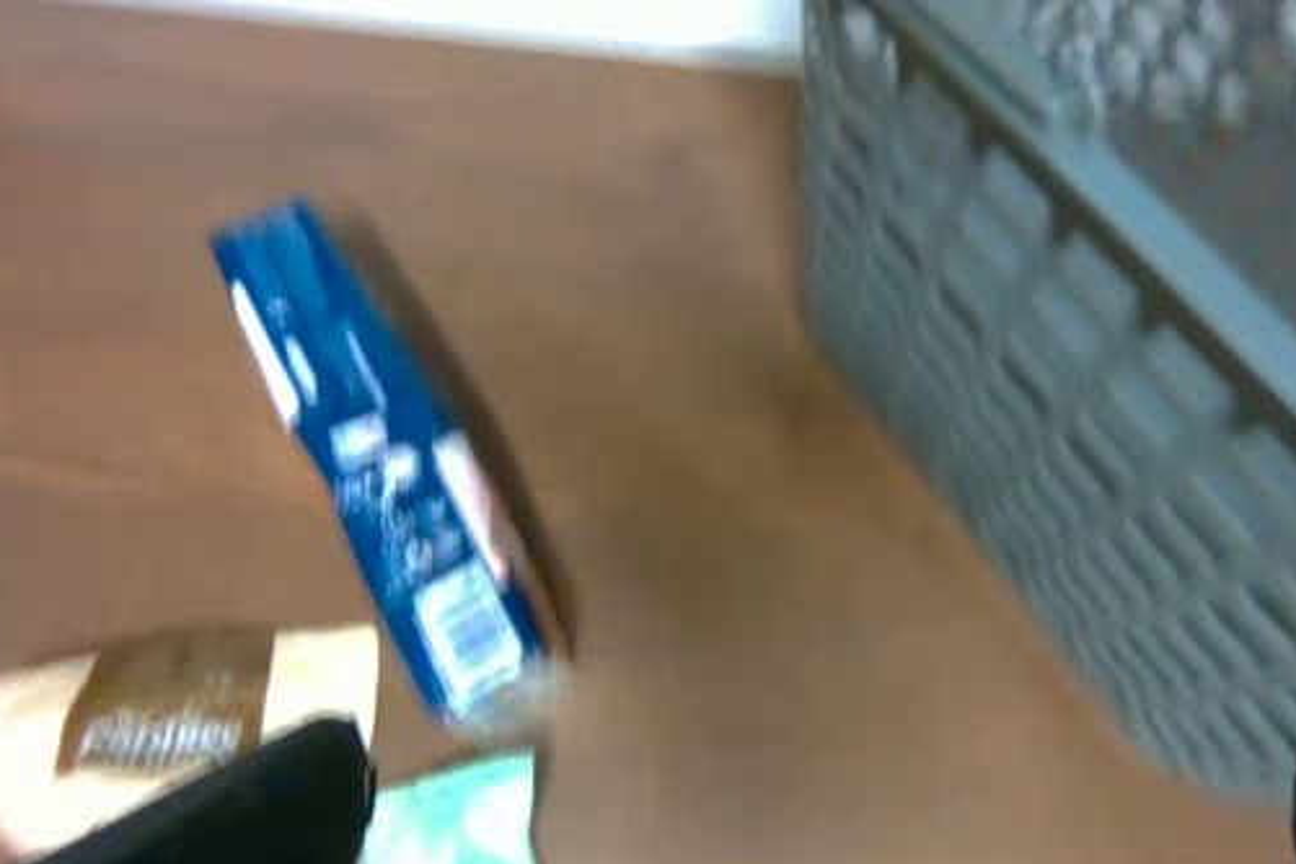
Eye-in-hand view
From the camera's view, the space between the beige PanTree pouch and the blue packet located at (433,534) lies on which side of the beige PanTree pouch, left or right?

Right

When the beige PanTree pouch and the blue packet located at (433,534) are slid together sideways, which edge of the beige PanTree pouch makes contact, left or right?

Right

